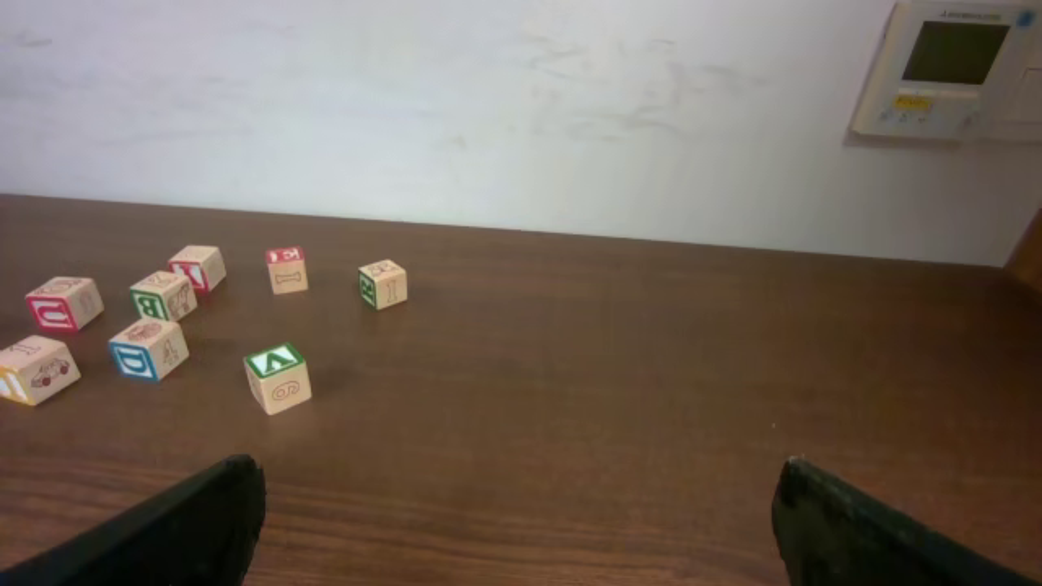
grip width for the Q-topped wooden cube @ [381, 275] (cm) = 4
